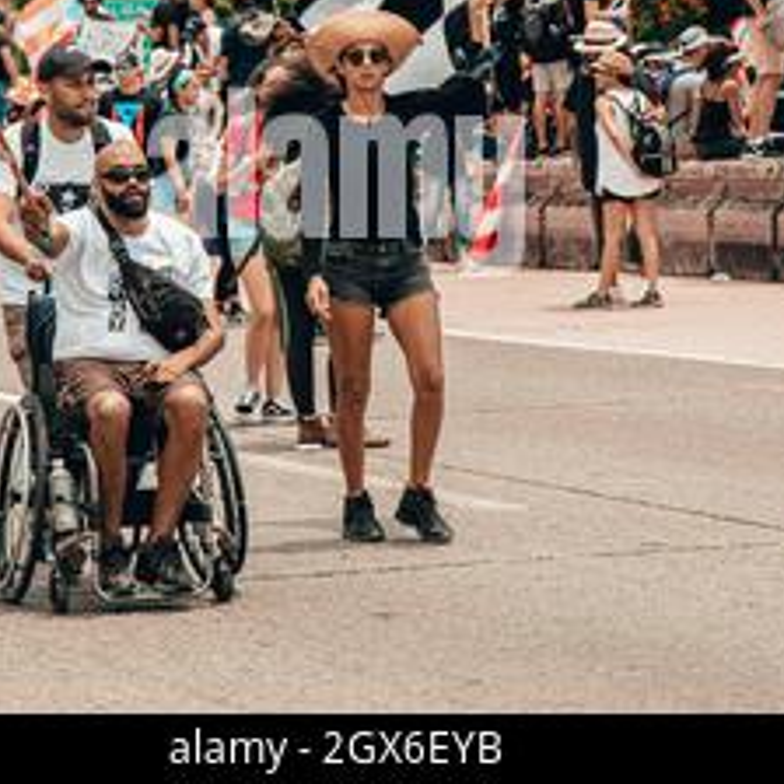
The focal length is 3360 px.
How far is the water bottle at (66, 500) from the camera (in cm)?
1038.7
